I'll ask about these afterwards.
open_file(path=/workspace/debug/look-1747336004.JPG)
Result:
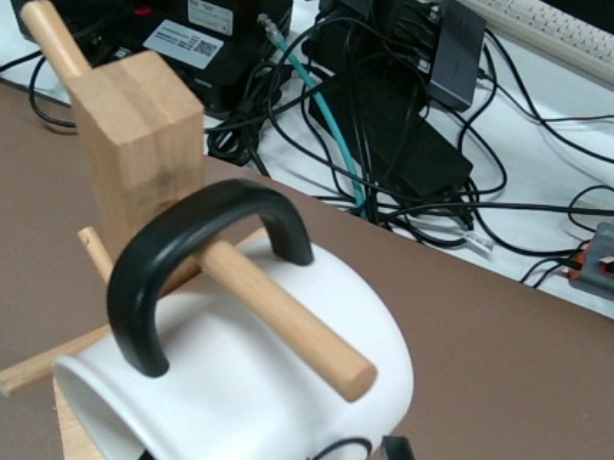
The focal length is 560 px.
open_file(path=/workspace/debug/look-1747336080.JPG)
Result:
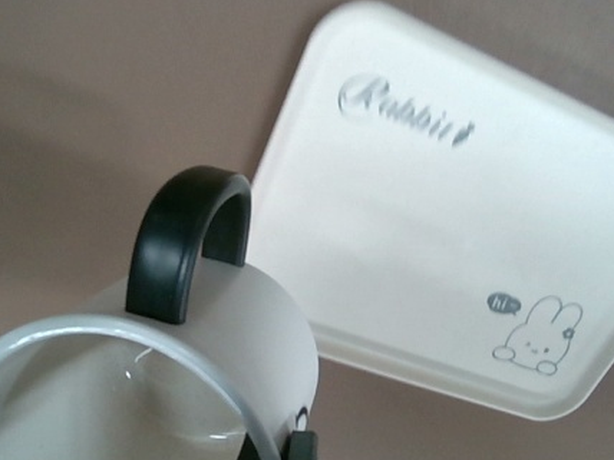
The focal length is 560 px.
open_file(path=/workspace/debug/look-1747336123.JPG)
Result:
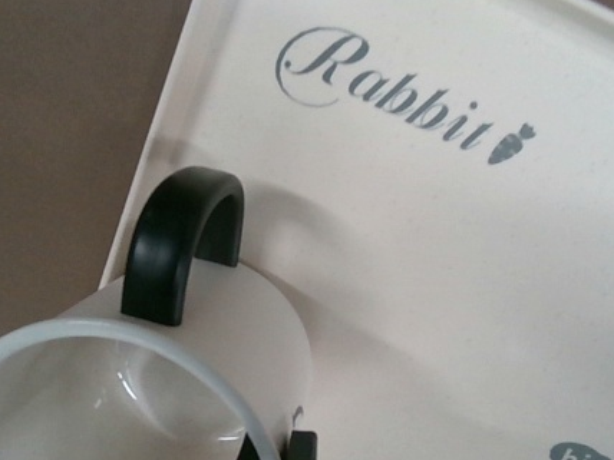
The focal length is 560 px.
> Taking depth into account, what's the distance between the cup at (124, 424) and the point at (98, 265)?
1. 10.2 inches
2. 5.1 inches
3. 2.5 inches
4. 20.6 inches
3.
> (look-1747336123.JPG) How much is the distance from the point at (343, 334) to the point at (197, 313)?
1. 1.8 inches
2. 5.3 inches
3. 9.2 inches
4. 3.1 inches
4.
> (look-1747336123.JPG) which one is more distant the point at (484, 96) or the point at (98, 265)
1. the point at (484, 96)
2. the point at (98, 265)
2.
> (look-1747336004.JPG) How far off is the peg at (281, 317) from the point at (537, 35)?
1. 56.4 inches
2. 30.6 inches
2.
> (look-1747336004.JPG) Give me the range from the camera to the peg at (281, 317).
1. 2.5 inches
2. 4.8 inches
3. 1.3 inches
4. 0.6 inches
2.
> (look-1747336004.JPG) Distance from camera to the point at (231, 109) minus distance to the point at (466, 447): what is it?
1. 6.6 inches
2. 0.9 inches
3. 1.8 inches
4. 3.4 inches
1.
